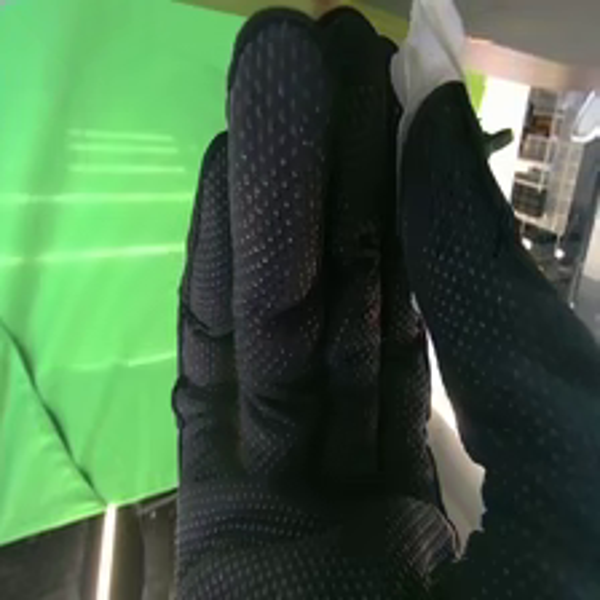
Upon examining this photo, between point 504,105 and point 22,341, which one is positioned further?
point 504,105

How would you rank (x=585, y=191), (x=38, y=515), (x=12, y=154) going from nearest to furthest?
(x=12, y=154) < (x=38, y=515) < (x=585, y=191)

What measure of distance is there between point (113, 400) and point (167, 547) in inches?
63.63

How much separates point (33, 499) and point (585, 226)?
5176 millimetres

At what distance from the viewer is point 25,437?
42.12 inches

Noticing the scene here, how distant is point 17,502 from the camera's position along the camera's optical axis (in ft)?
3.622

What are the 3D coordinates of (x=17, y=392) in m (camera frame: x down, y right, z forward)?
(0.182, -0.978, 1.028)

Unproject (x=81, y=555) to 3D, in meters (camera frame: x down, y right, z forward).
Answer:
(1.032, -1.575, 2.133)

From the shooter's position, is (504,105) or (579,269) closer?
(504,105)

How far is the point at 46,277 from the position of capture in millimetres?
993

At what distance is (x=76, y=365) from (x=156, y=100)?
0.618m

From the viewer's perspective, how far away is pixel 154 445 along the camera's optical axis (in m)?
1.307

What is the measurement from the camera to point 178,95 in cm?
105.6

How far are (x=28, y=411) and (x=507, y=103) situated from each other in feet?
10.206

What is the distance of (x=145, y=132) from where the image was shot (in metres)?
1.036

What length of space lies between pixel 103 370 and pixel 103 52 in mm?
641

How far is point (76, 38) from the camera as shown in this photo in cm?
89.1

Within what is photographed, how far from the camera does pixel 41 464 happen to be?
111.4 cm

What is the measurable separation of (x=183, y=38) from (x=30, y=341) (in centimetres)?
77.3

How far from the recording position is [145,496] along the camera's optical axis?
1.337 metres

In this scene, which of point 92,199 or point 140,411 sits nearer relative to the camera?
point 92,199

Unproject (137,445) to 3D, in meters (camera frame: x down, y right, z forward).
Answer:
(0.353, -0.700, 1.274)

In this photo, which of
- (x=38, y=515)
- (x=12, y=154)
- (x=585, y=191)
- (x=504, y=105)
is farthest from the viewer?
(x=585, y=191)
